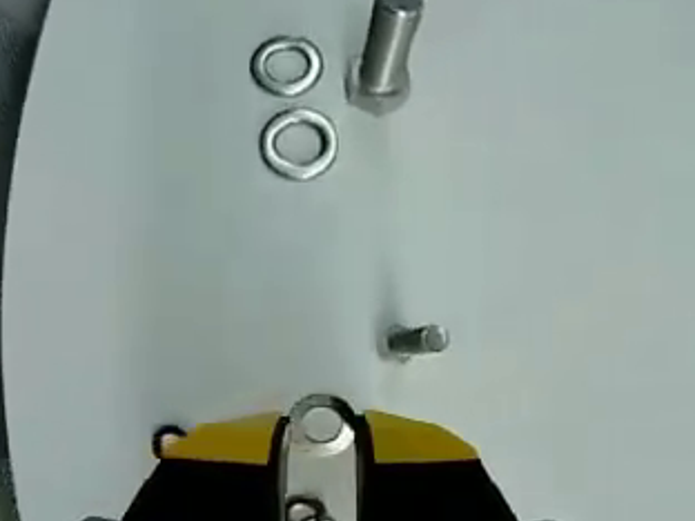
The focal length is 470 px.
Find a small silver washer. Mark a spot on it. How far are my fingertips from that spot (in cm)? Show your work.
Where the fingertips would meet: at (341, 401), depth ~ 12.8 cm
Small silver washer: at (290, 170), depth ~ 21.8 cm
Ahead = object depth - fingertip depth = 21.8 - 12.8 = 9.0 cm
Right of the fingertips ~ -1.7 cm
Down from the fingertips ~ -7.4 cm
Distance = sqrt(ahead**2 + right**2 + down**2) = sqrt(9.0**2 + (-1.7)**2 + (-7.4)**2) = 11.8 cm
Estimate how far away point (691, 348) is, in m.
0.19
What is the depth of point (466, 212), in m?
0.21
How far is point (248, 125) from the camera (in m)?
0.23
